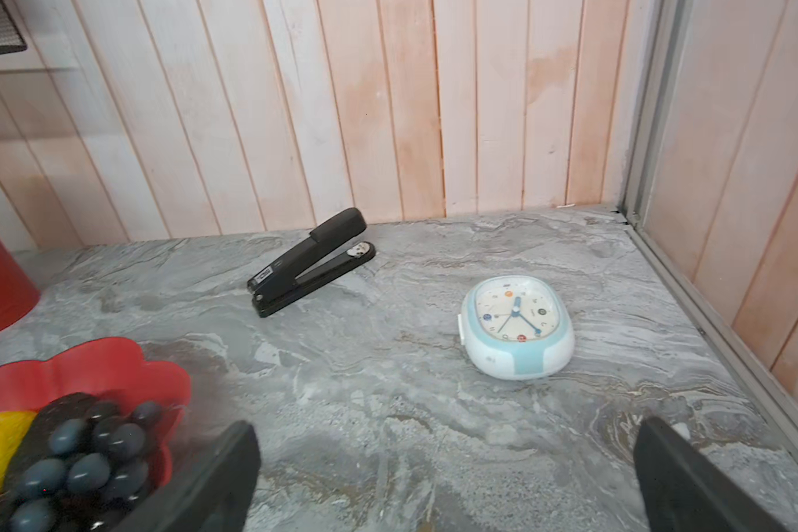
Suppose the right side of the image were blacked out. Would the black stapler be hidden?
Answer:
no
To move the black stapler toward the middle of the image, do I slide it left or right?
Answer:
right
